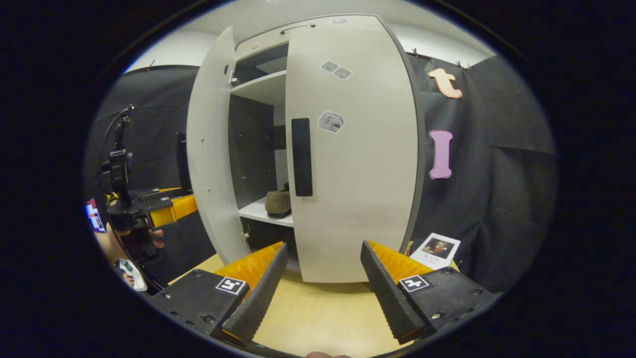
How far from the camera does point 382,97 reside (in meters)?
0.245

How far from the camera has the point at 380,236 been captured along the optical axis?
0.318m

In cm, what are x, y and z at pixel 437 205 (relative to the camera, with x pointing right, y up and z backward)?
(68.9, -14.6, -73.7)

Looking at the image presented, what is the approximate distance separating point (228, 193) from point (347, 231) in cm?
36.7

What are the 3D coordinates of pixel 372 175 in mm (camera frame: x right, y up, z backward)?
(98, 16, -289)

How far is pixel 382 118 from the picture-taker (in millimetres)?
257

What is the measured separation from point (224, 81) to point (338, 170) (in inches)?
19.70

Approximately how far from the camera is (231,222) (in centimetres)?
43.6

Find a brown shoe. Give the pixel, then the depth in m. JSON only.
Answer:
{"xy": [278, 203], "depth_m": 0.441}

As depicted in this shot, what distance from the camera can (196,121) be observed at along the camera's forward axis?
0.980ft

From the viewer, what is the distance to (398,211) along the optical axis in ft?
0.970

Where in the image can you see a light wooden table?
(318, 323)

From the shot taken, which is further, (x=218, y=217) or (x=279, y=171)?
(x=279, y=171)

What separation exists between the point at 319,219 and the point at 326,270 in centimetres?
18.4

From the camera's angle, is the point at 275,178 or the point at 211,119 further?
the point at 275,178

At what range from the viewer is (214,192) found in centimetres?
38.5

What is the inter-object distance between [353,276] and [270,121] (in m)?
0.736

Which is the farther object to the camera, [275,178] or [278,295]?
[275,178]

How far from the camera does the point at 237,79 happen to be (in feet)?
1.275
